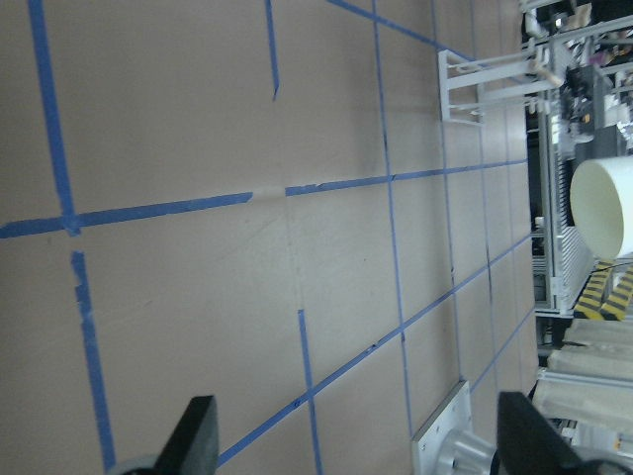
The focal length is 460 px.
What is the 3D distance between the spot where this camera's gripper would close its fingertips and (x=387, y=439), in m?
0.599

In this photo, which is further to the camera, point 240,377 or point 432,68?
point 432,68

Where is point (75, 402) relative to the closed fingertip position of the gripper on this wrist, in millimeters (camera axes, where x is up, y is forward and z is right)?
(-61, 168, -188)

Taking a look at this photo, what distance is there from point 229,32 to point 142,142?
0.158 m

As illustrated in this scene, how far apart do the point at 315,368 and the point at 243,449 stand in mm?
131

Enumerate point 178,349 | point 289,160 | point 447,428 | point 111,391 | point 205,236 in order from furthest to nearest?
point 447,428 > point 289,160 > point 205,236 > point 178,349 > point 111,391

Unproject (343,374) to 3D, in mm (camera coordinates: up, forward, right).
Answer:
(-182, 605, 30)

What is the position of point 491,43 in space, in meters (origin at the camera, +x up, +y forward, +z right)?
(0.499, 1.175, 0.438)

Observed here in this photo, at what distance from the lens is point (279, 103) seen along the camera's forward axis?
512mm

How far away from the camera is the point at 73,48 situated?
1.093 feet

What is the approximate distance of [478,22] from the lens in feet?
3.588

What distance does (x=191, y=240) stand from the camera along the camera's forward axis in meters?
0.414

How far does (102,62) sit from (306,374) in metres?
0.384

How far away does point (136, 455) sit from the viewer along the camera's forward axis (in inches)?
14.41

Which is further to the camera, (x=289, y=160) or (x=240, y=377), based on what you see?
(x=289, y=160)

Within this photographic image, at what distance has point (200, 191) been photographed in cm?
42.3

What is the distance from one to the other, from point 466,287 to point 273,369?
61.7 cm

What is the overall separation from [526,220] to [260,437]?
1238 millimetres

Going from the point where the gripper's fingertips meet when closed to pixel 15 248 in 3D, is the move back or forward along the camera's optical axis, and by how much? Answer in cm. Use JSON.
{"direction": "forward", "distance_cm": 14.0}

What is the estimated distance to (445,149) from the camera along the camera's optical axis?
35.79 inches

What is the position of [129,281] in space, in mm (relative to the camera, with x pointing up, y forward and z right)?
(-36, 365, -153)

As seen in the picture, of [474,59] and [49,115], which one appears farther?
[474,59]

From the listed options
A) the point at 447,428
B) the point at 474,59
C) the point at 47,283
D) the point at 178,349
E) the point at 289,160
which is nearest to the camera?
the point at 47,283

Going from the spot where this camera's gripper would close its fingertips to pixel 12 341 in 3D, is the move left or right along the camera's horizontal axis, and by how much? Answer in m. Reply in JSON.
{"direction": "left", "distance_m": 0.213}

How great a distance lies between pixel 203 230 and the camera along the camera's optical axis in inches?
16.70

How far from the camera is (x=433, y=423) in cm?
81.2

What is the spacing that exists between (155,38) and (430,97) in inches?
23.15
